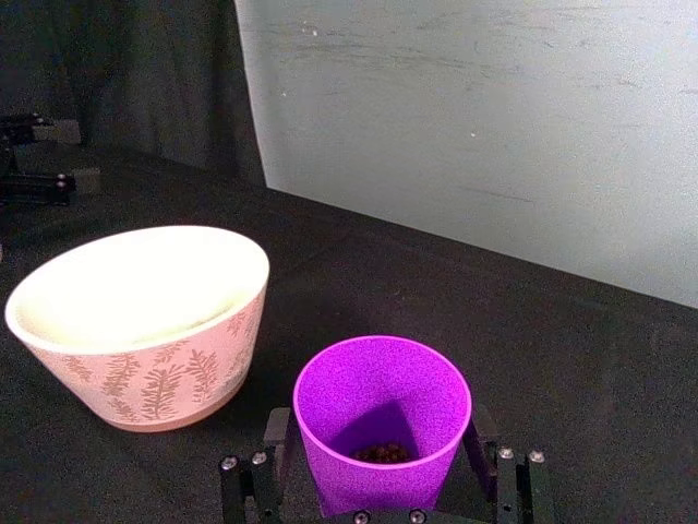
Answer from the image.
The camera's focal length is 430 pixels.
[request] Is pixel column 250, row 277 more in the foreground than pixel column 386, row 39? (yes/no)
[reply] yes
[request] For my depth test, please say which of pixel column 106, row 27 and pixel column 610, row 416 is the farther object.
[reply] Farther: pixel column 106, row 27
[request] Could you estimate how far pixel column 527, row 361 is from the camera? Give it in cm.
[reply] The camera is 29.5 cm from pixel column 527, row 361.
[request] Not the pixel distance, the real one: how far is pixel column 386, row 39 from pixel column 60, row 403? Give it in cm.
[reply] That's roughly 68.6 cm.
[request] Verify: pixel column 60, row 403 has smaller depth from the camera than pixel column 477, row 103. (yes/no)
[reply] yes
